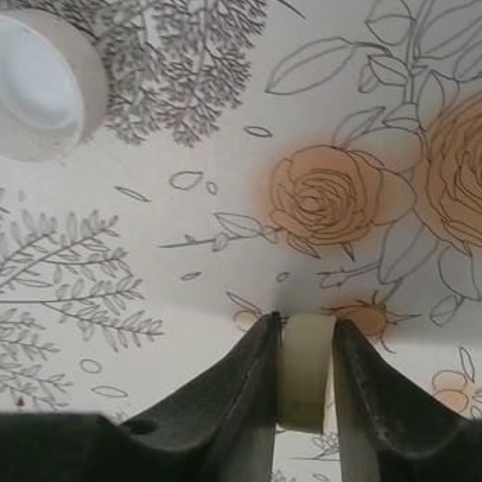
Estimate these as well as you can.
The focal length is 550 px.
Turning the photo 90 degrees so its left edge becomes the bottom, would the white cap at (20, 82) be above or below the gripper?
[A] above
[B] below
[B] below
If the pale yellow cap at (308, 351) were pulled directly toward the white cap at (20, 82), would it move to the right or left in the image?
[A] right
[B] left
[B] left
